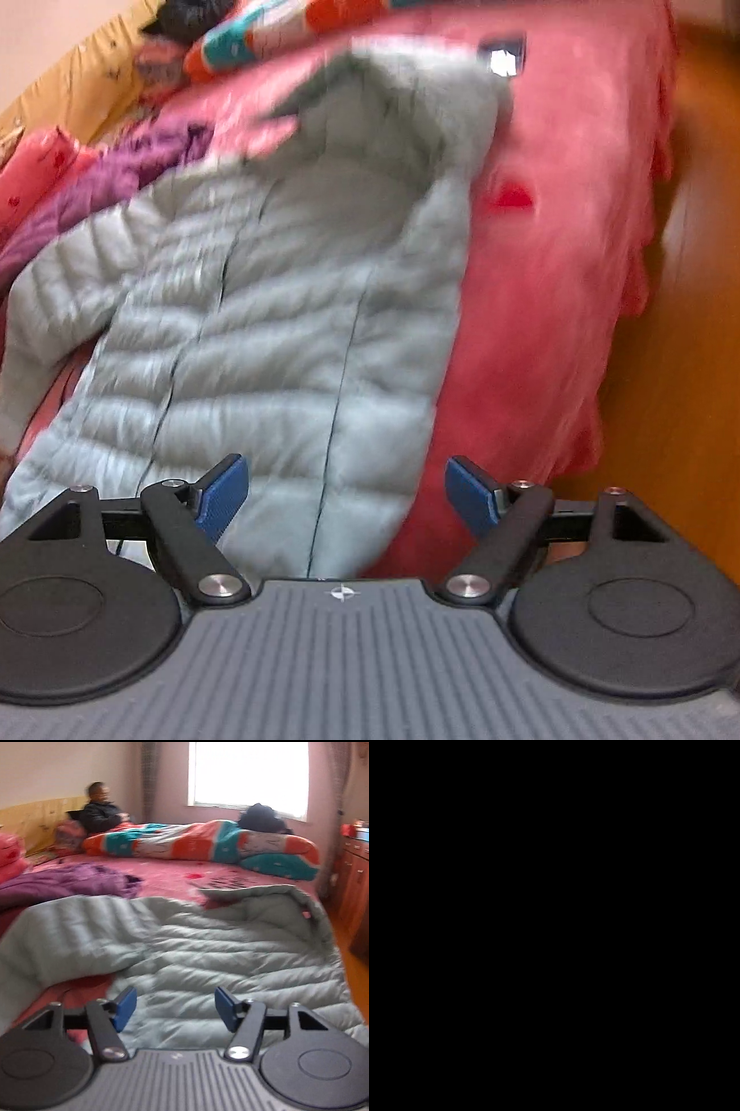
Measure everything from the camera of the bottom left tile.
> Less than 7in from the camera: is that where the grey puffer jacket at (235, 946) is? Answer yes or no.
no
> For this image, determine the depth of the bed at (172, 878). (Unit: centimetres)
77.7cm
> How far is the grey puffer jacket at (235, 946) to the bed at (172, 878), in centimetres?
48.9cm
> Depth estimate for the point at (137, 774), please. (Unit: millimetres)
2231mm
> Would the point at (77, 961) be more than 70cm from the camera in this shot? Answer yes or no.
no
